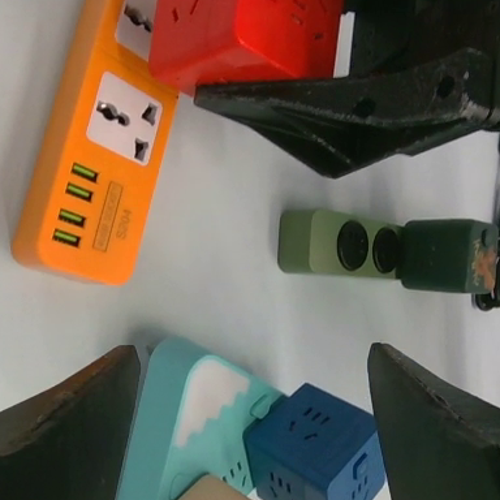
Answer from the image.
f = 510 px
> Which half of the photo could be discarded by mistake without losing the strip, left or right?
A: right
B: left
A: right
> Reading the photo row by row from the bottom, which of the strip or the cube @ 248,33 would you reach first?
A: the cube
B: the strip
B: the strip
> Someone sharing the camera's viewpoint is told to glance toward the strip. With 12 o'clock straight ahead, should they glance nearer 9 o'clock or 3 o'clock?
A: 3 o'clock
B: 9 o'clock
B: 9 o'clock
